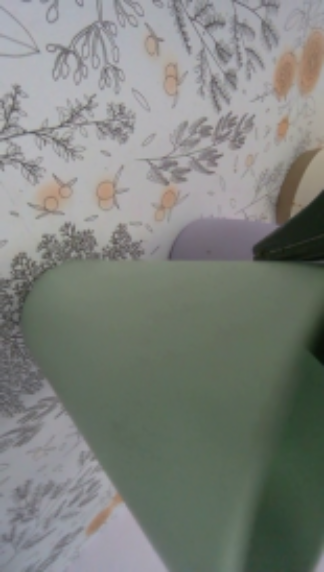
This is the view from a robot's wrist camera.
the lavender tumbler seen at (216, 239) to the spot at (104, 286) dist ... 0.103 meters
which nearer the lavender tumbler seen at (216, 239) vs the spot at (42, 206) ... the spot at (42, 206)
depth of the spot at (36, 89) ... 0.112 meters
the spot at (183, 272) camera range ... 0.084 meters
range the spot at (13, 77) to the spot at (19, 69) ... 0.004 meters
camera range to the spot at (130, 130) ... 0.147 meters
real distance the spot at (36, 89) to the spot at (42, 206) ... 0.045 meters
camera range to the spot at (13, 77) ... 0.106 meters
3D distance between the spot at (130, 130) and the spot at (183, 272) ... 0.100 meters
